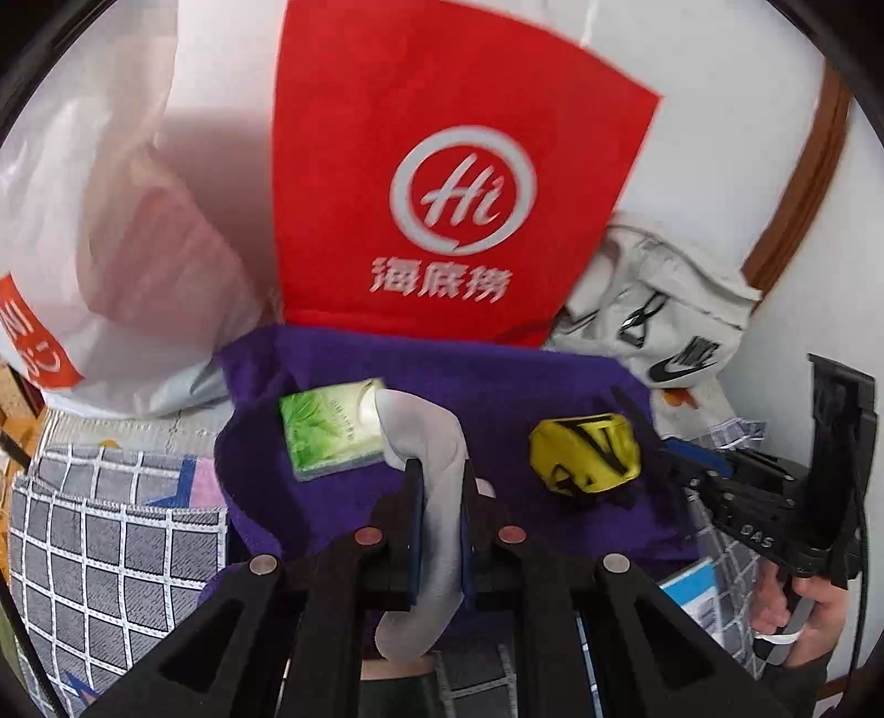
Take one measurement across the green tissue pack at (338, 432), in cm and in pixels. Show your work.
Physical size ≈ 5.8 cm
Edges: (327, 386), (347, 470)
Apparent size = √((347 − 327)² + (470 − 386)²) = 86 px
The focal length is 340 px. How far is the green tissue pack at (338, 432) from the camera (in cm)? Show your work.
Depth = focal length × physical size / apparent size = 340 × 5.8 / 86 = 22.9 cm
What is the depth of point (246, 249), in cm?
25.0
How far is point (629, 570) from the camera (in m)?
0.06
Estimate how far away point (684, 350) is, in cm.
30.0
